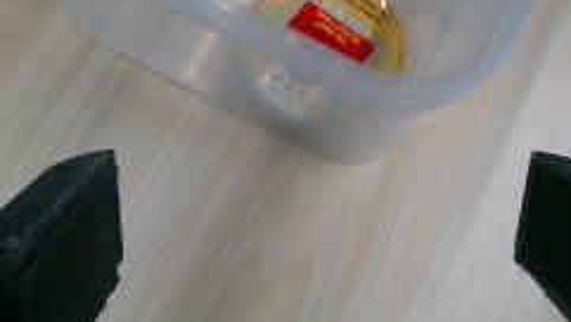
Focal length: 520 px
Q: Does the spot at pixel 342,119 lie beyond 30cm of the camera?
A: no
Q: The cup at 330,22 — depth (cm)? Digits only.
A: 22.1
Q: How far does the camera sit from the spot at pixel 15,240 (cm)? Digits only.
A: 6.7
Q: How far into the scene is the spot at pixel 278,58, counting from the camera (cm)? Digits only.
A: 14.4
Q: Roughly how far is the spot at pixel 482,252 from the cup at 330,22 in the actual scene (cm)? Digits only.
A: 12.0
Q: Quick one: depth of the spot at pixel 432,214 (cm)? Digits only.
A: 23.0
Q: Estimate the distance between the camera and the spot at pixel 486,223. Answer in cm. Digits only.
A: 23.1
